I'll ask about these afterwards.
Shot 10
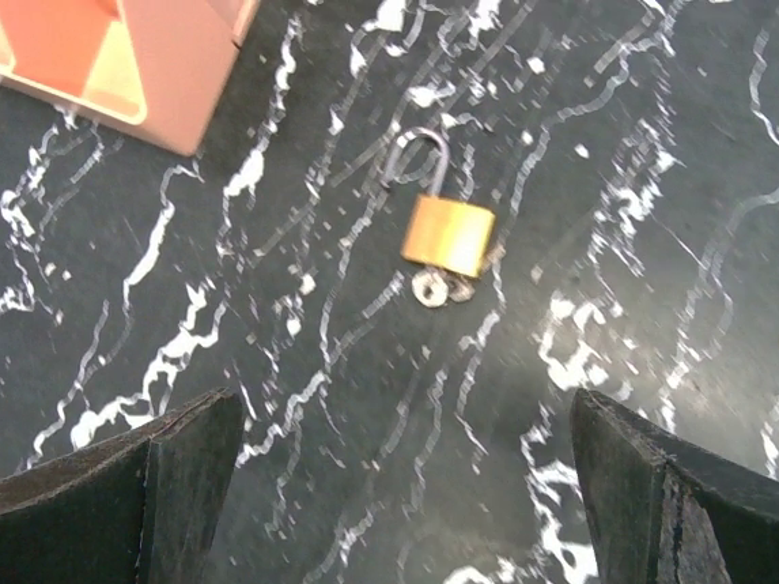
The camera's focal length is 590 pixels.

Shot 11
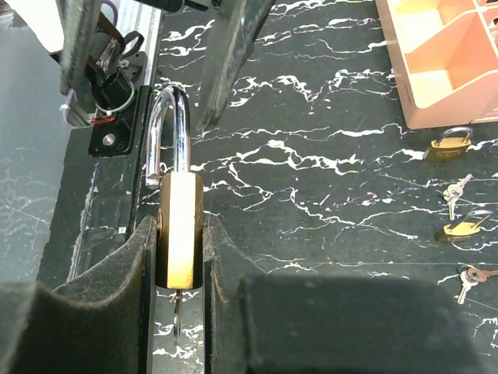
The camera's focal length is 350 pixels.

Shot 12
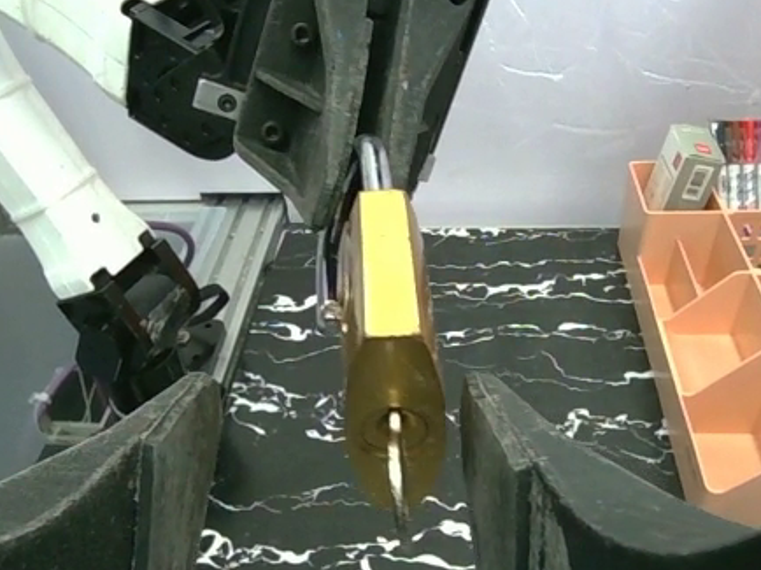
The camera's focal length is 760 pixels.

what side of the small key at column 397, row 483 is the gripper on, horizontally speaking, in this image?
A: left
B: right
A: left
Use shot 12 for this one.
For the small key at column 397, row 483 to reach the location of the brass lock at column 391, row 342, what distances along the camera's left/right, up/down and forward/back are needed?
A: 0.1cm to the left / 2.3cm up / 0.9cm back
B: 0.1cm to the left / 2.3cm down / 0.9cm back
A: 0.1cm to the left / 2.3cm up / 0.9cm back
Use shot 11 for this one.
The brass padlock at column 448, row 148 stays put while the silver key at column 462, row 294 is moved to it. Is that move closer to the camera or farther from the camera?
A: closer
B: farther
B: farther
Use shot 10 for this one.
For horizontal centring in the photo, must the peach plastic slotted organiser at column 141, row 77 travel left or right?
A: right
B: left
A: right
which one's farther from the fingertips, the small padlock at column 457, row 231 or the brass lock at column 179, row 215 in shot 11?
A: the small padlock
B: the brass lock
A: the small padlock
